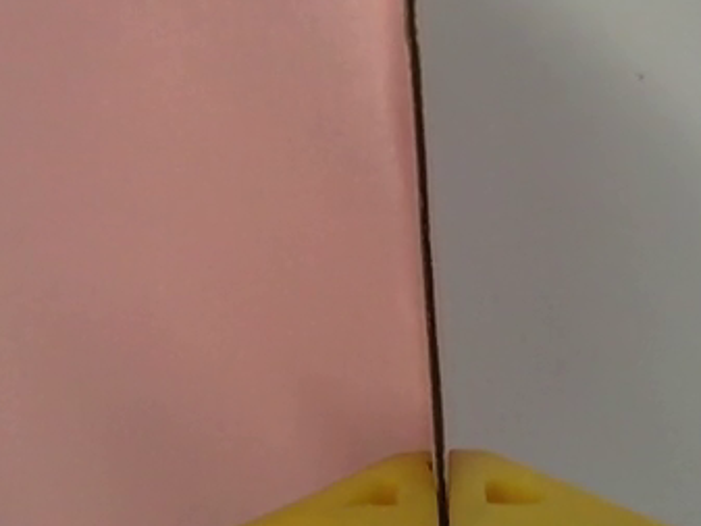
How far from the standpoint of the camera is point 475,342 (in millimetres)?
265

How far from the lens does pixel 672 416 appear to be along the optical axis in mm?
267

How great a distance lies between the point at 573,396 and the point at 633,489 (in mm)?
33

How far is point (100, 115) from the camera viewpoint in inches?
4.98

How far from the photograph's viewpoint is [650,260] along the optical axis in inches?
11.46

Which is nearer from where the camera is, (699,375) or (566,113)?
(699,375)

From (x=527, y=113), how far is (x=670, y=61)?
0.083 metres

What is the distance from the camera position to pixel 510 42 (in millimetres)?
324

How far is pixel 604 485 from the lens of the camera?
0.253 m

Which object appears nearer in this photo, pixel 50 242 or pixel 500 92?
pixel 50 242

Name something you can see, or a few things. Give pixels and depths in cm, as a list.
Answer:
- paper box [100,138]: 12.7 cm

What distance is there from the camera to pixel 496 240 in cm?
28.3

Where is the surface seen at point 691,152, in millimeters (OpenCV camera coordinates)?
(139, -45, 317)

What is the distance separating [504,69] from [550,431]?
143mm

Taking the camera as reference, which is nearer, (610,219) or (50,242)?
(50,242)

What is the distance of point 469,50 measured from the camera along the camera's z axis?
1.040ft

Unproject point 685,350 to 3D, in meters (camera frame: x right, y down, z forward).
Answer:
(0.117, 0.031, 0.278)

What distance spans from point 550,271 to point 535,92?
0.257 ft
